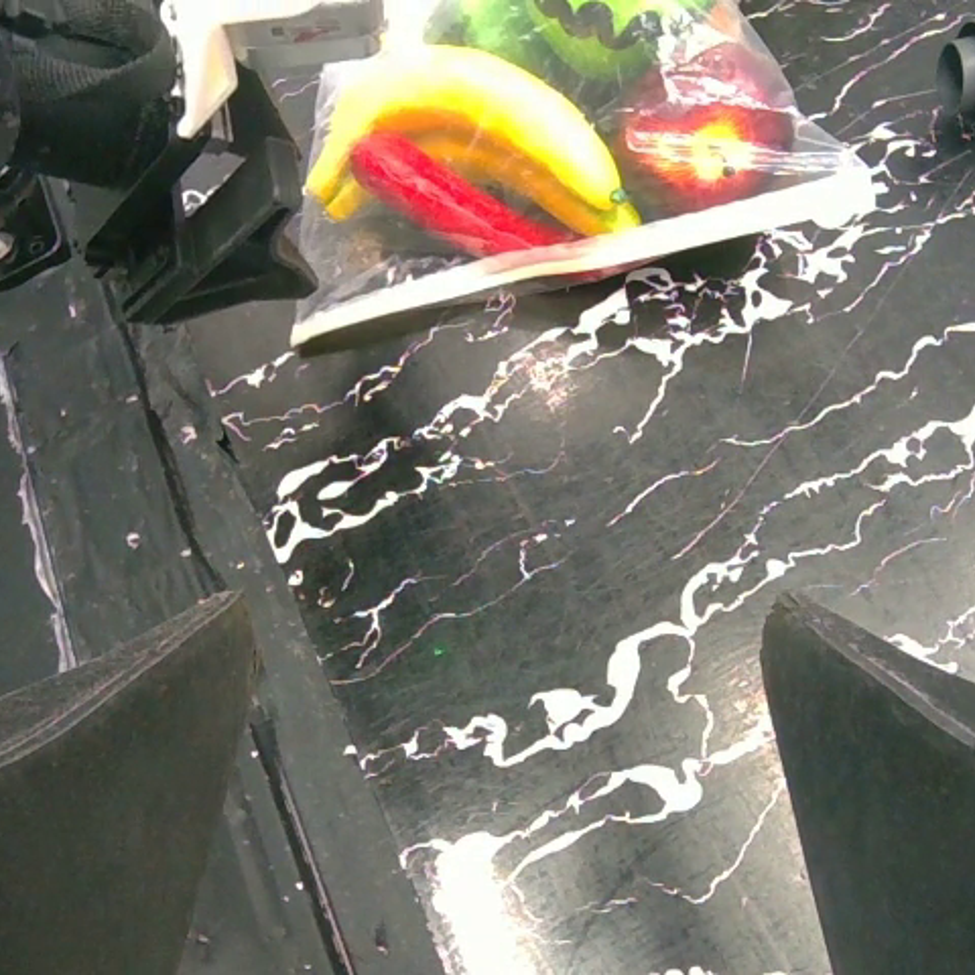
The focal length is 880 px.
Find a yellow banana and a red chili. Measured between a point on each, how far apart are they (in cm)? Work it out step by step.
Yellow banana: at (435, 90), depth ≈ 38.7 cm
Red chili: at (405, 177), depth ≈ 40.3 cm
Difference in the image plane ≈ 3.7 cm
Depth difference = 40.3 - 38.7 = 1.6 cm
Straight-line distance = sqrt(difference in the image plane^2 + depth difference^2) = sqrt(3.7^2 + 1.6^2) = 4.0 cm
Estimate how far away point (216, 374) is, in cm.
43.1
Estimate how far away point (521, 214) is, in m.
0.405
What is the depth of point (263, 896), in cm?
32.7
